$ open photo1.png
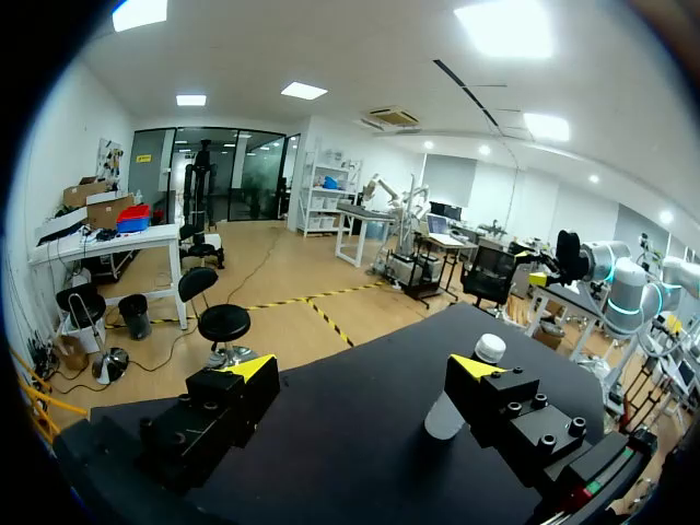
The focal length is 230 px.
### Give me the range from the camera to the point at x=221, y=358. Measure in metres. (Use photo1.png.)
Roughly 1.19 metres

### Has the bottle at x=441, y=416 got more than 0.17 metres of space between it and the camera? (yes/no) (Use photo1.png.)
Yes

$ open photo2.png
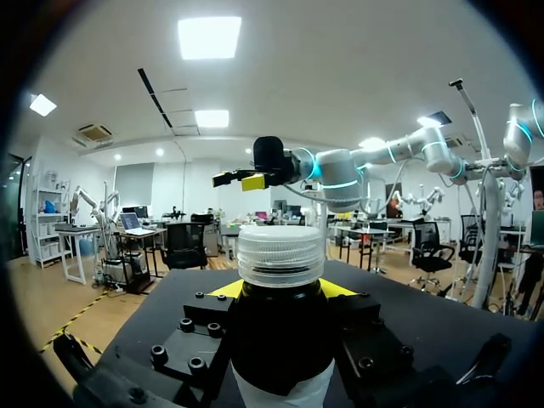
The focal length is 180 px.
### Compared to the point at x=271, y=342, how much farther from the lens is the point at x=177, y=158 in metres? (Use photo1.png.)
Roughly 1.93 metres

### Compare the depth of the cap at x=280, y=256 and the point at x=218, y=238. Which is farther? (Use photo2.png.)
The point at x=218, y=238

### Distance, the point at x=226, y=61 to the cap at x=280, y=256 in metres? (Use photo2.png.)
Roughly 1.99 metres

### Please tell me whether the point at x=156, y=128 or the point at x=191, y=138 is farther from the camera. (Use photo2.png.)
The point at x=191, y=138

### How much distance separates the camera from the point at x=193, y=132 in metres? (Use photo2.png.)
Roughly 2.81 metres

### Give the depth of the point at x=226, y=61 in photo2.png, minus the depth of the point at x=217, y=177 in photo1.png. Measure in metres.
-3.01 metres

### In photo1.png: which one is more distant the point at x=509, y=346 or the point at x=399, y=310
The point at x=399, y=310

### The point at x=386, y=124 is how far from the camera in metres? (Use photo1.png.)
Roughly 3.71 metres

